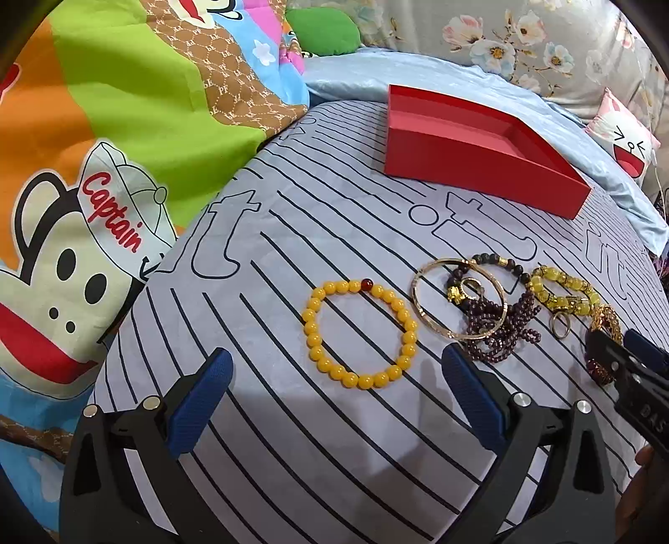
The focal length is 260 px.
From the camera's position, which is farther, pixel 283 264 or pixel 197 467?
pixel 283 264

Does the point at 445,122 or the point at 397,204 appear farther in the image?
the point at 445,122

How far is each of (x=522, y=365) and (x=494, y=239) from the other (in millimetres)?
105

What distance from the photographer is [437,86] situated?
410 mm

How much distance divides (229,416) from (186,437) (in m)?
0.05

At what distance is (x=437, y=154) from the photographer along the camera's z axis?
20.1cm

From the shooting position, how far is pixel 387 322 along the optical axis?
0.14 meters

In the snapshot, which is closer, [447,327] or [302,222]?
[447,327]

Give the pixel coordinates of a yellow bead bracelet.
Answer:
(360, 333)

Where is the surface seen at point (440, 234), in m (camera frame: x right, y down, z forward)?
(0.080, -0.029, 0.181)

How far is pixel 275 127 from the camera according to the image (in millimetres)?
278

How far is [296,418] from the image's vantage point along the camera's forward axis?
0.352 ft

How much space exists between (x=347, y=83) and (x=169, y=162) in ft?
1.18

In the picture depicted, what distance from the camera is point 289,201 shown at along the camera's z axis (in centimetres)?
20.2

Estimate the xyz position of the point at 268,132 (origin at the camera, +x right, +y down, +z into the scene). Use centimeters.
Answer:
(-7.9, -16.6, 26.6)

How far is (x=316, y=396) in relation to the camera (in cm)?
11.4

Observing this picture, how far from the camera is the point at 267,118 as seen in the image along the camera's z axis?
28.5cm

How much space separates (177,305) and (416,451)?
0.16m

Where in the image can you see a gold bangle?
(460, 301)
